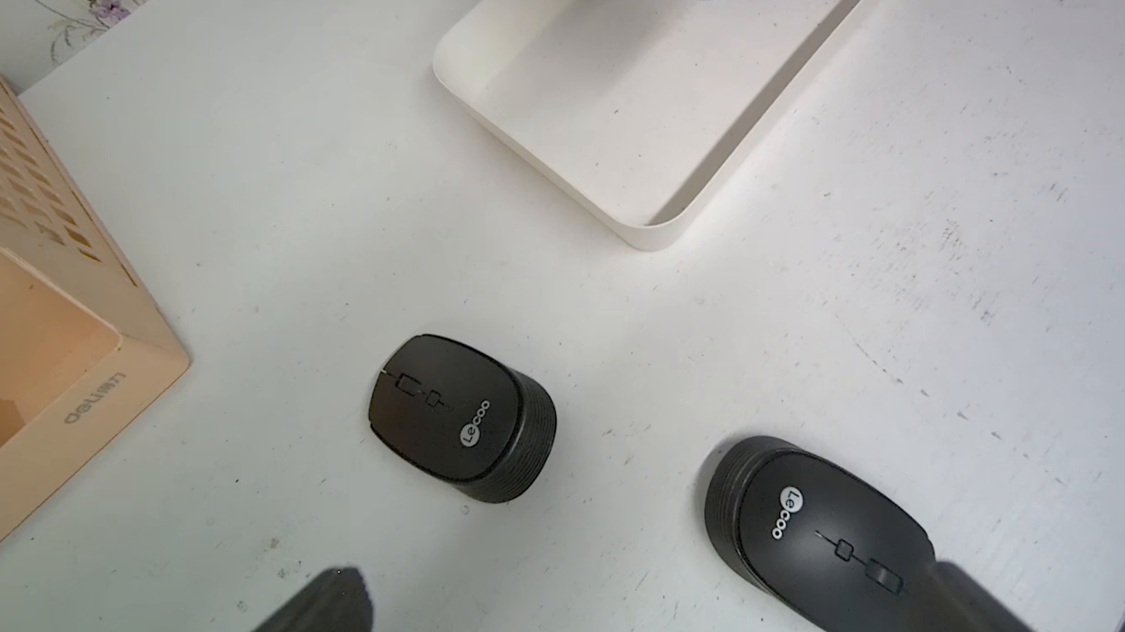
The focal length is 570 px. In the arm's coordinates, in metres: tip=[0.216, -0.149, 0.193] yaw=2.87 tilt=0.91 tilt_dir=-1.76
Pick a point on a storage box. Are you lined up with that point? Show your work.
Storage box: at (628, 118)
Going straight down, the gripper lands at: (682, 566)
Error right in the picture ≈ -0.027 m
Error up in the picture ≈ 0.235 m
Picture right, in the arm's axes = (cos(yaw), sin(yaw)) = (cos(2.87), sin(2.87)) = (-0.963, 0.268)
Picture up, in the arm's axes = (-sin(yaw), cos(yaw)) = (-0.268, -0.963)
Move = error right · picture right + error up · picture up = -0.027 · (-0.963, 0.268) + 0.235 · (-0.268, -0.963) = (-0.037, -0.234) m
Goal = tip + move = (0.216, -0.149) + (-0.037, -0.234) = (0.179, -0.383) m
Length of the move = √((-0.037)² + (-0.234)²) = 0.237 m
Lined up (within 0.02 m)? 0.237 ≥ 0.02, so no
